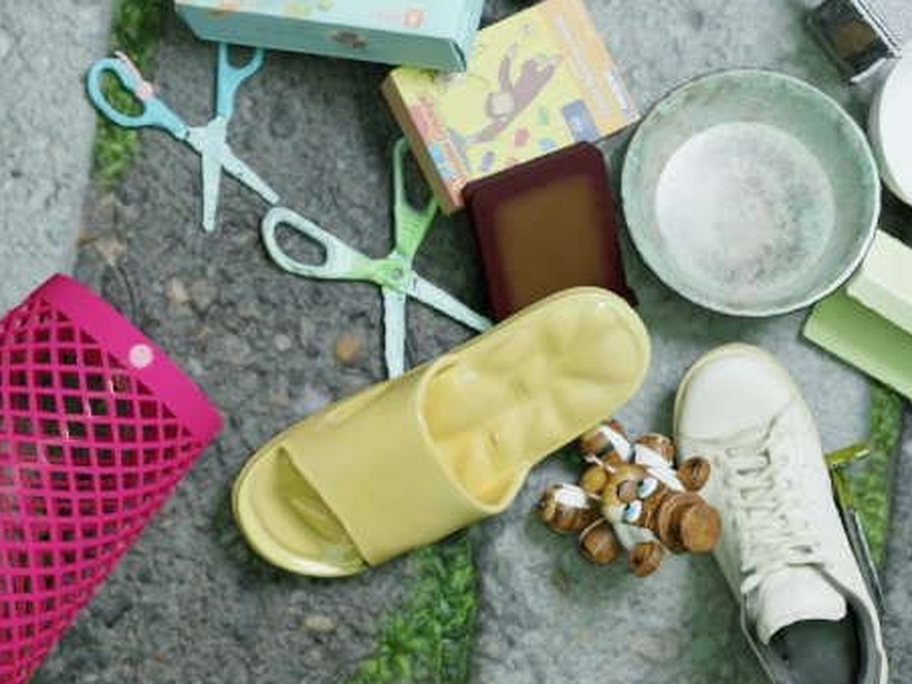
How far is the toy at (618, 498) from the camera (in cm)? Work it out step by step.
Edges: (576, 444), (721, 528)
True span across the line of sight ≈ 9.8 cm
Apparent span = sqrt((721 - 576)^2 + (528 - 444)^2) = 168 px
Focal length ≈ 1850 px
Depth = focal length * true span / apparent span = 1850 * 9.8 / 168 = 107.9 cm
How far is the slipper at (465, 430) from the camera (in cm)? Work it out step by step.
Edges: (247, 541), (649, 338)
True span across the line of sight ≈ 26.0 cm
Apparent span = sqrt((649 - 247)^2 + (541 - 338)^2) = 450 px
Depth = focal length * true span / apparent span = 1850 * 26.0 / 450 = 106.9 cm
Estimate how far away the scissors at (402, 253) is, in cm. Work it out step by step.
Edges: (393, 144), (489, 328)
True span across the line of sight ≈ 12.6 cm
Apparent span = sqrt((489 - 393)^2 + (328 - 144)^2) = 208 px
Depth = focal length * true span / apparent span = 1850 * 12.6 / 208 = 112.1 cm
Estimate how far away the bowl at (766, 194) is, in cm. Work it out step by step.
Edges: (620, 192), (881, 192)
True span across the line of sight ≈ 15.9 cm
Apparent span = 881 - 620 = 261 px
Depth = focal length * true span / apparent span = 1850 * 15.9 / 261 = 112.7 cm
